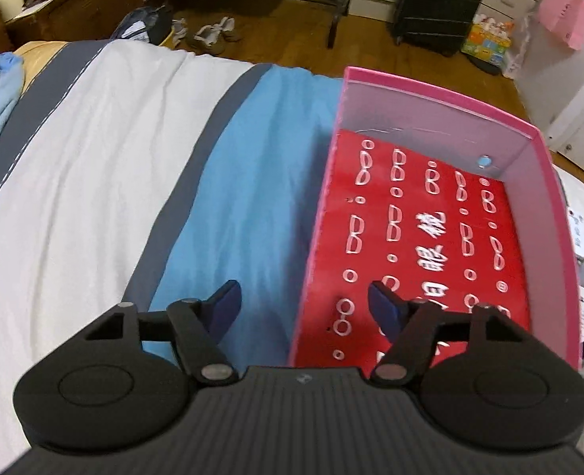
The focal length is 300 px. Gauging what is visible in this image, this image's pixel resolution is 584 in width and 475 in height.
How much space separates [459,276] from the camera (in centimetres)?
22.3

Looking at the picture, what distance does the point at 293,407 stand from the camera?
1.94 inches

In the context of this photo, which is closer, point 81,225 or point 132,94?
point 81,225

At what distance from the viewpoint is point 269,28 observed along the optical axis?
1087 mm

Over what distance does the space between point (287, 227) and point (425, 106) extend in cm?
16.7

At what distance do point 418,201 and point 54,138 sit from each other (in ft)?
1.52

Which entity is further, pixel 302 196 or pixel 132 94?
pixel 132 94

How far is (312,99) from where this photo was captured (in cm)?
33.7

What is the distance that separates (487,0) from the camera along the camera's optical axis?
86.2 centimetres

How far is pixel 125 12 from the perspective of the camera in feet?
2.11

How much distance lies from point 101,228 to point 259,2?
151.6 centimetres

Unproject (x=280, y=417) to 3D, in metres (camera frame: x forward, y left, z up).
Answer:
(0.046, 0.002, -0.033)

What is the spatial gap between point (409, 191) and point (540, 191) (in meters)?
0.13

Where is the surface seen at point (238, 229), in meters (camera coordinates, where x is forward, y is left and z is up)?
(0.268, 0.049, 0.007)

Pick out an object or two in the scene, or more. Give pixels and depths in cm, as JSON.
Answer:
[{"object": "black suitcase", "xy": [436, 7], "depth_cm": 88.2}, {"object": "pink box", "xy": [436, 94], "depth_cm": 21.0}]

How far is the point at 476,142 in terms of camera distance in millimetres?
240

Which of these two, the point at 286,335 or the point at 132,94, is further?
the point at 132,94

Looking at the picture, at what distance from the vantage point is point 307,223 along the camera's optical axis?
10.70 inches
